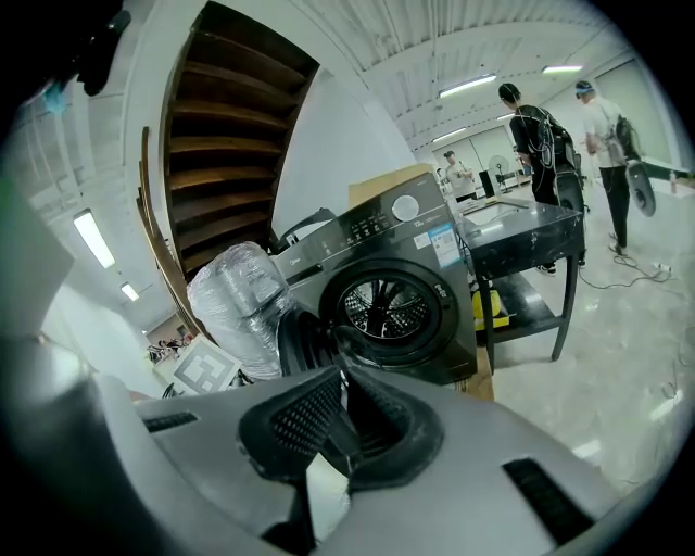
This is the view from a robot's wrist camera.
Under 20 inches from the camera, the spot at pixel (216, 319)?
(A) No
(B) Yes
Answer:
(A)
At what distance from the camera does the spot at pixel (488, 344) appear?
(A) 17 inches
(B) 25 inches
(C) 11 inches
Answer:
(B)
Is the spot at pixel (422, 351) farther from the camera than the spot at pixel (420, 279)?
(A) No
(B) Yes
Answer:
(B)
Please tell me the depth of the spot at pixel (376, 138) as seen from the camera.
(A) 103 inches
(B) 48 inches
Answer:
(B)
